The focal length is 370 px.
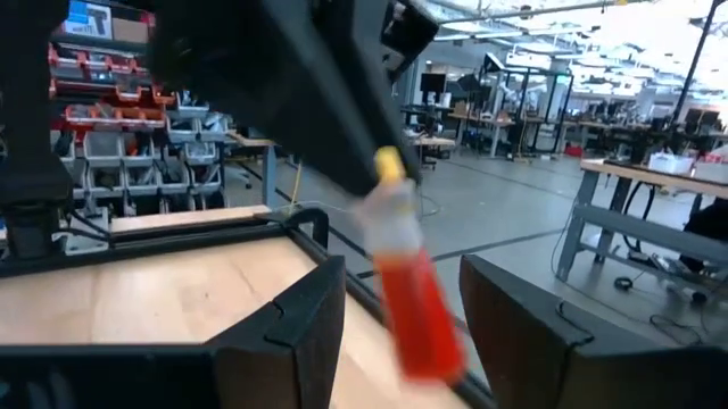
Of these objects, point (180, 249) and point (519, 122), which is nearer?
point (180, 249)

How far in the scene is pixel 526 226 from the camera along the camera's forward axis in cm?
348.8

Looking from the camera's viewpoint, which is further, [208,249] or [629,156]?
[629,156]

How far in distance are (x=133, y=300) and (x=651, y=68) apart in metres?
6.545

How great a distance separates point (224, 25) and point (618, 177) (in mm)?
3116

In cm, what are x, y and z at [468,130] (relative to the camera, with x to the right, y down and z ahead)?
(176.5, -130.8, 632.4)

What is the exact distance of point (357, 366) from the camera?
387mm

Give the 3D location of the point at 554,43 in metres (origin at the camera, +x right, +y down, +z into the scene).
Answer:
(2.837, -2.439, 5.471)

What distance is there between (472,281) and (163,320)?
1.443 feet

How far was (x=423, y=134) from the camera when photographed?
3.024 metres

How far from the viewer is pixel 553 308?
7.0 cm

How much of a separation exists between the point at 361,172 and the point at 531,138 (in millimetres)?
6877

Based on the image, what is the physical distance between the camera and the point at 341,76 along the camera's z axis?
0.121 m

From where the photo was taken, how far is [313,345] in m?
0.068

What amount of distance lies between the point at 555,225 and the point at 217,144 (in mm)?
3115

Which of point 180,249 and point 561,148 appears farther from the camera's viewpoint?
point 561,148

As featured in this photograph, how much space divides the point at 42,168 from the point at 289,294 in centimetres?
55.6

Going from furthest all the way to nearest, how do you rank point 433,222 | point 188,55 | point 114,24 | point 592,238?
point 433,222 > point 592,238 > point 114,24 > point 188,55

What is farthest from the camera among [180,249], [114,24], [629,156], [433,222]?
[433,222]

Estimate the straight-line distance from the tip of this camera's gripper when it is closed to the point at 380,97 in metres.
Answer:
0.054

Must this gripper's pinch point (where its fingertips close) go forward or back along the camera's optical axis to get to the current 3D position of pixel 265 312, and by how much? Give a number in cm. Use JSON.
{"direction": "back", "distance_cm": 4.1}

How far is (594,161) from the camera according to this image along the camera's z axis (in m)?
2.221

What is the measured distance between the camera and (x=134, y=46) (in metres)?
1.782

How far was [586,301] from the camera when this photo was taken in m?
2.259

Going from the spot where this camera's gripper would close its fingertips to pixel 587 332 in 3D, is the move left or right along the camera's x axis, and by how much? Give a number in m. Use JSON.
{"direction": "right", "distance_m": 0.027}

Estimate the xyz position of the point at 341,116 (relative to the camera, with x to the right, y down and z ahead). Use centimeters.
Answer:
(-0.6, -2.4, 9.9)

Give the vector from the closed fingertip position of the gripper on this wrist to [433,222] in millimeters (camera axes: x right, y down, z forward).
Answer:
(613, 129, 3250)
